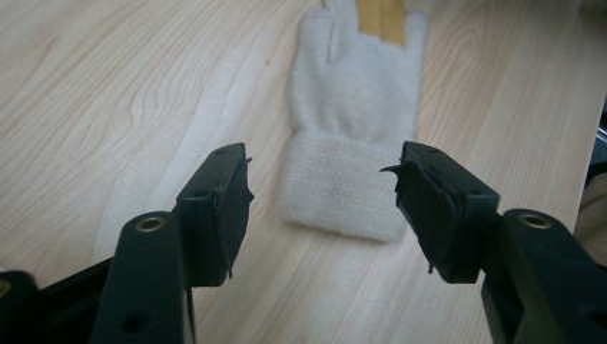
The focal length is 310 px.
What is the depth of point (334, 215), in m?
0.169
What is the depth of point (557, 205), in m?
0.211
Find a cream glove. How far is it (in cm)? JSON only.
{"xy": [357, 73], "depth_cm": 21.7}
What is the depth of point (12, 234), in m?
0.160
